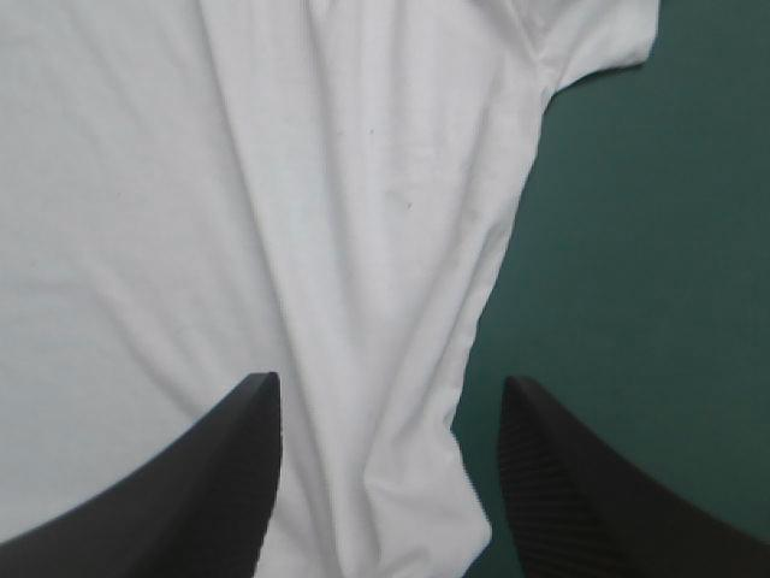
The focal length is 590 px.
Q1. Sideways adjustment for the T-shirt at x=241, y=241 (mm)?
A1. Roughly 87 mm left for the T-shirt at x=241, y=241.

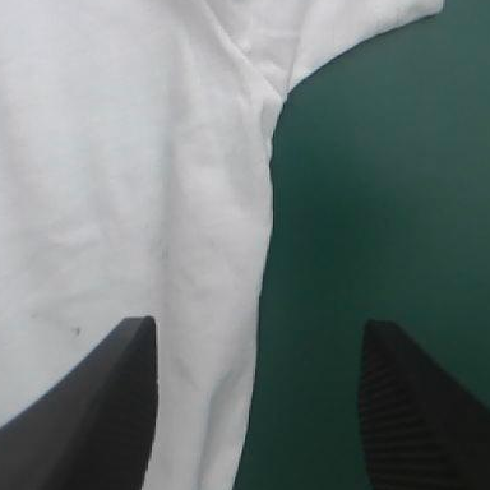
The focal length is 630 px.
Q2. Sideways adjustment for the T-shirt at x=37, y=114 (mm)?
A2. Roughly 73 mm left for the T-shirt at x=37, y=114.

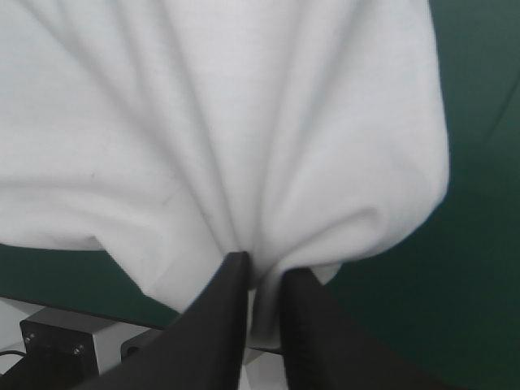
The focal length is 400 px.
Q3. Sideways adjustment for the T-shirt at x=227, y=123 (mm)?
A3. Roughly 12 mm left for the T-shirt at x=227, y=123.

